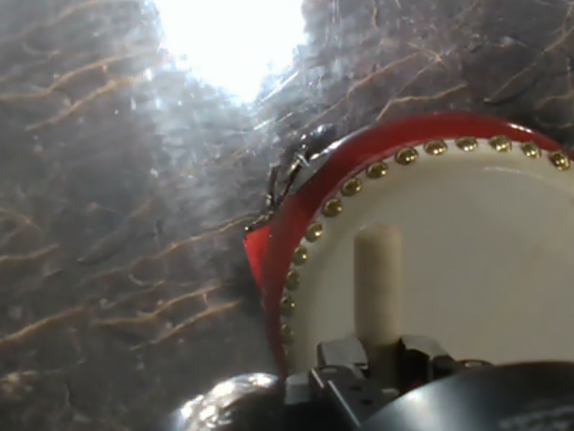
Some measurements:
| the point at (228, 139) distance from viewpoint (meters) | 0.37 |
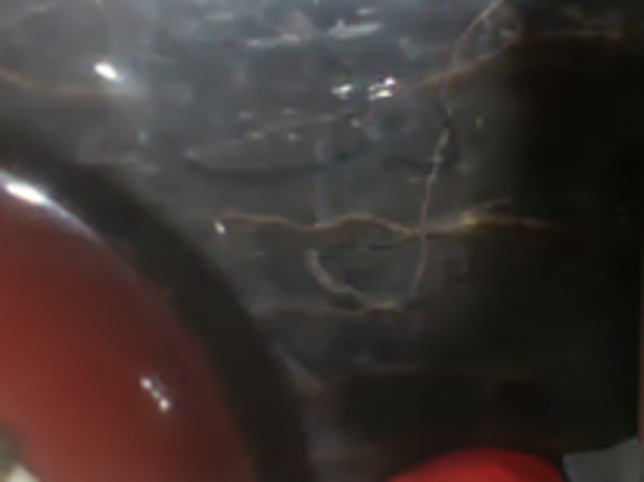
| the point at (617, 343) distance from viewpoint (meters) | 0.29 |
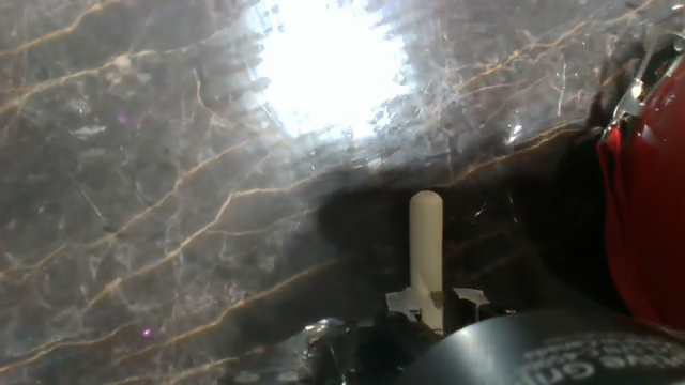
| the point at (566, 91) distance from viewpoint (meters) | 0.26 |
